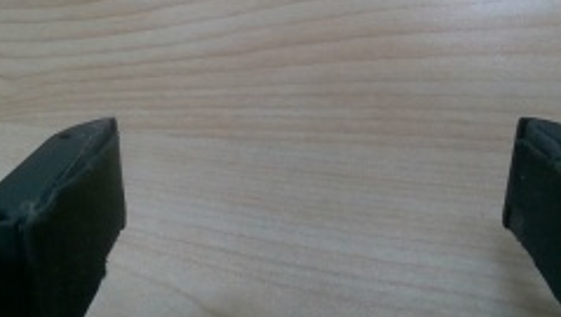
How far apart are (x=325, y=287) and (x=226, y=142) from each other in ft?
0.166

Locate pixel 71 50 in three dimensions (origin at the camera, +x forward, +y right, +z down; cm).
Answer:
(18.4, -7.7, -4.0)

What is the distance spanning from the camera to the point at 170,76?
0.164 meters

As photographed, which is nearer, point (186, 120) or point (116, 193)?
point (116, 193)

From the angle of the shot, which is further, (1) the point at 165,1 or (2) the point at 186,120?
(1) the point at 165,1

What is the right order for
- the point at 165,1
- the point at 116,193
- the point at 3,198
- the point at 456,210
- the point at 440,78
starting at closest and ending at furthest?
the point at 3,198 → the point at 116,193 → the point at 456,210 → the point at 440,78 → the point at 165,1

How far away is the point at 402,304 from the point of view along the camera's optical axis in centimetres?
11.1

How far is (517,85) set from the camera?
0.133 meters

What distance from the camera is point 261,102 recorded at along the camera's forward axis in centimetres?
14.9

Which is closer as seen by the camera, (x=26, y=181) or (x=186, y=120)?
(x=26, y=181)

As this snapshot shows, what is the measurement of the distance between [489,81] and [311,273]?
2.75 inches

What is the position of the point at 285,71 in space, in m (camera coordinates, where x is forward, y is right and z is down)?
(0.154, 0.001, -0.027)

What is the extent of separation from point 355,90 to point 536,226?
69mm

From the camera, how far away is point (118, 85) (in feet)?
0.548

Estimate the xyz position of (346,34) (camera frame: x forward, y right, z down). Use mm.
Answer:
(157, 20, -39)

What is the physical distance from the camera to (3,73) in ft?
0.607

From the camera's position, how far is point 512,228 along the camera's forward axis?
111mm

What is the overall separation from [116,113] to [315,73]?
64 millimetres

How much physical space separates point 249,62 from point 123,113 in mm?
43

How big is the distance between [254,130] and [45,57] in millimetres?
94

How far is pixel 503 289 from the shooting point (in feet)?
0.353

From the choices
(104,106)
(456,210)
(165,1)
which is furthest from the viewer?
(165,1)

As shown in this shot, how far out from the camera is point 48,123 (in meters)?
0.165
